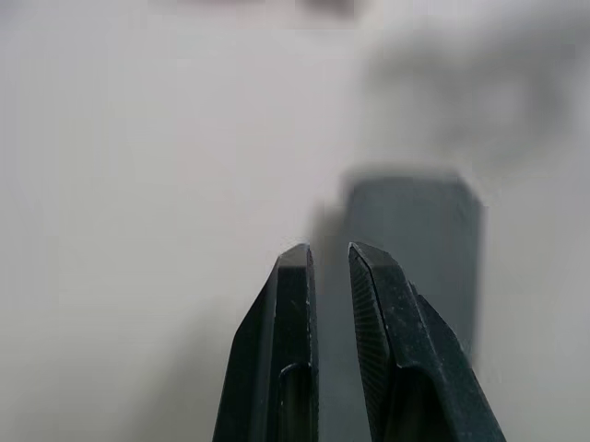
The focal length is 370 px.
(1) Is the distance from the camera to pixel (x=298, y=340) smaller than the distance from the camera to pixel (x=449, y=223)? (yes/no)
Solution: yes
(2) I'm trying to figure out if pixel (x=312, y=227) or pixel (x=438, y=53) is closer to the camera. Which?
Solution: pixel (x=312, y=227)
(3) From the camera, how far is pixel (x=245, y=381)? [inches] Round it.
Solution: 2
(4) Pixel (x=407, y=286) and pixel (x=513, y=115): which one is nearer to the camera?
Solution: pixel (x=407, y=286)
(5) Give an estimate of the distance between pixel (x=407, y=286) and pixel (x=513, y=115). [inches] Round it.
Solution: 7
